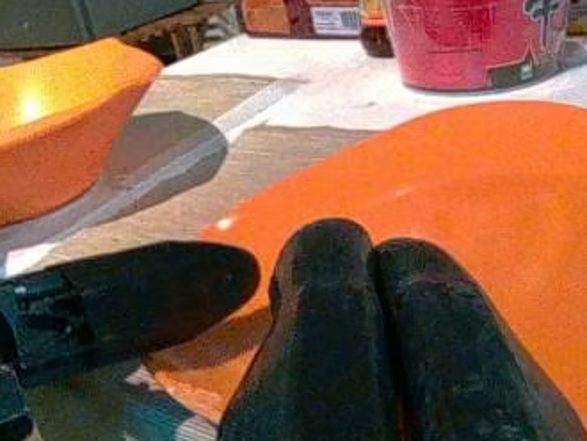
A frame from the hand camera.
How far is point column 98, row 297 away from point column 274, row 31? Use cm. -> 51.8
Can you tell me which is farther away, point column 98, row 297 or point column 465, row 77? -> point column 465, row 77
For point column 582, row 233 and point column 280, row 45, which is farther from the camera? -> point column 280, row 45
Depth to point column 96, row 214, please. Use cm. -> 35.6
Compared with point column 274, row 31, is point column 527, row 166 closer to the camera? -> Yes.
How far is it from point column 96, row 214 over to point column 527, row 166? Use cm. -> 20.5
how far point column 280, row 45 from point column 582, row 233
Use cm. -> 44.8
